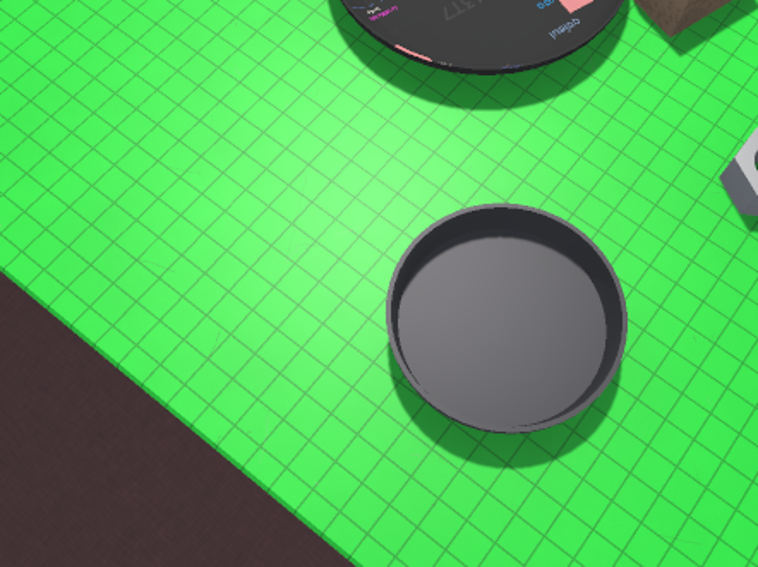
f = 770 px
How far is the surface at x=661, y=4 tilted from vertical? 0°
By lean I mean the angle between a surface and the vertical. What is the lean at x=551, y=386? 90°
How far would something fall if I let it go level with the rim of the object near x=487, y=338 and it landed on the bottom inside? 1.7 cm
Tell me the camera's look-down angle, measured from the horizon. 68°
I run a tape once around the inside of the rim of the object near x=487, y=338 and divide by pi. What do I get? 10.4 cm
